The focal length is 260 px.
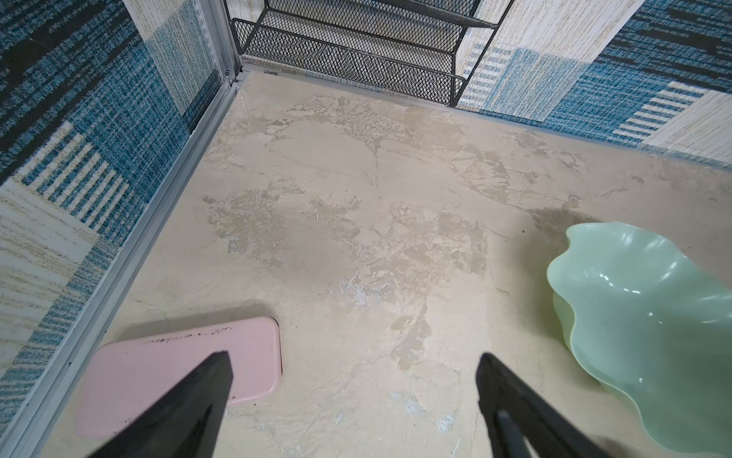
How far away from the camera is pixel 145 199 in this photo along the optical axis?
379 mm

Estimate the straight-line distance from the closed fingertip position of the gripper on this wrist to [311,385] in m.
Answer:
0.204

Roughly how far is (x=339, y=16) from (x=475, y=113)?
0.316 m

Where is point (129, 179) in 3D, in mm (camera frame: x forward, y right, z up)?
(348, -302, 52)

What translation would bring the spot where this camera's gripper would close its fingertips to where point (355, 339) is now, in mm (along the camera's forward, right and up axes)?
(194, 4, -73)

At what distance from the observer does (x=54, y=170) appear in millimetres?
257

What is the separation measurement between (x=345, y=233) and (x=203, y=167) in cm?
22.3

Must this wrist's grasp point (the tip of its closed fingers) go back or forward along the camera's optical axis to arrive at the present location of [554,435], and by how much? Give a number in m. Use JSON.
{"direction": "back", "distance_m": 0.033}

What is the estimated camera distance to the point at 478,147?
457 mm

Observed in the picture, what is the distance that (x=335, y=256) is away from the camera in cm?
33.1

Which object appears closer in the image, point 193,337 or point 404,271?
point 193,337

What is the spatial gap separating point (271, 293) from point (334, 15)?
1.350 feet

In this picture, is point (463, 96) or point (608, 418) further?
point (463, 96)

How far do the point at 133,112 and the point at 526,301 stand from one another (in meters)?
0.560

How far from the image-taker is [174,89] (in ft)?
1.313

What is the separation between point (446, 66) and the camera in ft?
1.353

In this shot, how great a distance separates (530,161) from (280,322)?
47.7cm

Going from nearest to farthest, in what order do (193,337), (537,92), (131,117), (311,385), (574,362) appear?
(193,337), (311,385), (574,362), (131,117), (537,92)

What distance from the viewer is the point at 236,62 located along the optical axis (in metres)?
0.501

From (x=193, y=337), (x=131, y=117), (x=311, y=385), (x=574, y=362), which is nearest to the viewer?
(x=193, y=337)

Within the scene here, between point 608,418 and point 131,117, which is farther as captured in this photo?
point 131,117

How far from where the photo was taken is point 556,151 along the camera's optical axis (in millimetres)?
475

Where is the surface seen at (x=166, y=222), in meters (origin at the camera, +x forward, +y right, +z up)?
(0.327, -0.236, -0.001)

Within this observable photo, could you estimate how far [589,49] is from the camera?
0.420 m

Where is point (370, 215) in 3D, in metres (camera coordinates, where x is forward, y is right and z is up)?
(0.366, 0.025, 0.008)

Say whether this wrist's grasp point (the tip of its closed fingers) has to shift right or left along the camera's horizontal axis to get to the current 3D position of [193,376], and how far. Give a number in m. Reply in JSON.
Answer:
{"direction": "left", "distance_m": 0.048}

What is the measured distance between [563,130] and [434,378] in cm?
55.0
